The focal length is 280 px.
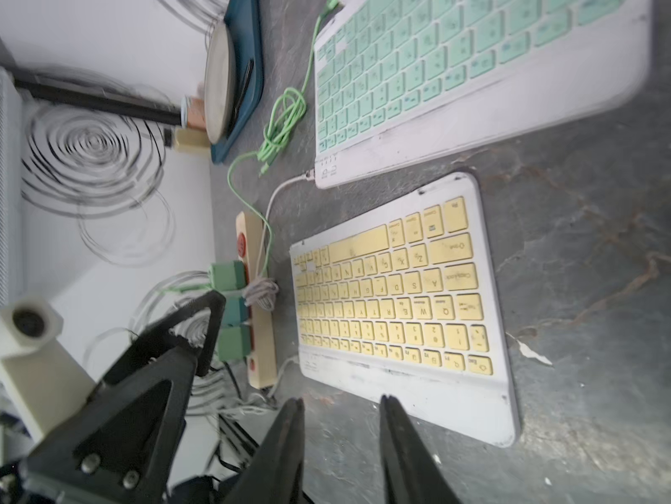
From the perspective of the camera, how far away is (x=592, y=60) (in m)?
0.12

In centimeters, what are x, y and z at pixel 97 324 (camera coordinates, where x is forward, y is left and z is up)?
(64.0, 53.1, -15.0)

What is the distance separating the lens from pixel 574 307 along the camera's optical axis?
0.12 meters

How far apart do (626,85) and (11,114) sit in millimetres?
921

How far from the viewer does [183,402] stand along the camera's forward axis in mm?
159

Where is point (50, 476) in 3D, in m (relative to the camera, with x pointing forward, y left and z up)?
(0.138, 0.136, -0.100)

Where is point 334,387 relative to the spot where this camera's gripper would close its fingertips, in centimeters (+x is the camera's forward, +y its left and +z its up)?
(20.4, 0.4, -8.4)

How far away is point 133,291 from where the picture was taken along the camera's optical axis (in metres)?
0.69

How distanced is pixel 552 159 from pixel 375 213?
0.12 meters

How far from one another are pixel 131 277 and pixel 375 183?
69.8 centimetres

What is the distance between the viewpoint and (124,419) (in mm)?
160

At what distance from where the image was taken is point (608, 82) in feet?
0.37

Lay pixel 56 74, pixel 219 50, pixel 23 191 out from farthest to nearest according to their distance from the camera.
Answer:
1. pixel 56 74
2. pixel 23 191
3. pixel 219 50

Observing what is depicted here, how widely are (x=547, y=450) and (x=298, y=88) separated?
37.7 centimetres

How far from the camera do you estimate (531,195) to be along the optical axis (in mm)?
140

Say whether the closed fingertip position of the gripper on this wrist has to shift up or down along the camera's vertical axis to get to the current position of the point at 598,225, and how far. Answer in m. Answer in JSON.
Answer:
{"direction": "up", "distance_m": 0.061}

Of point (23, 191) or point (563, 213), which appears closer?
point (563, 213)

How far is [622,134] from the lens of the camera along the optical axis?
0.370 feet

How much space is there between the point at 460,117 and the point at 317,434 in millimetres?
333

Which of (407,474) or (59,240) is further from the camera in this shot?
(59,240)

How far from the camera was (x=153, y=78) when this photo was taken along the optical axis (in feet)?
2.27

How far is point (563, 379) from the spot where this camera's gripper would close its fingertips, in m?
0.11

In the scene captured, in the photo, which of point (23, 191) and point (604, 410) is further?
point (23, 191)

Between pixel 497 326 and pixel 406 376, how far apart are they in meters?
0.08

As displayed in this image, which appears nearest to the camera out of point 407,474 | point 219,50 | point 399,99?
point 407,474

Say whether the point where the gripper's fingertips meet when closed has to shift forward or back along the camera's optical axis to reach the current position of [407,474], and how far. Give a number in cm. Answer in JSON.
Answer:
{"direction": "back", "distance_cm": 3.0}

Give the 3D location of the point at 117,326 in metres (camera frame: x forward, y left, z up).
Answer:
(0.659, 0.501, -0.160)
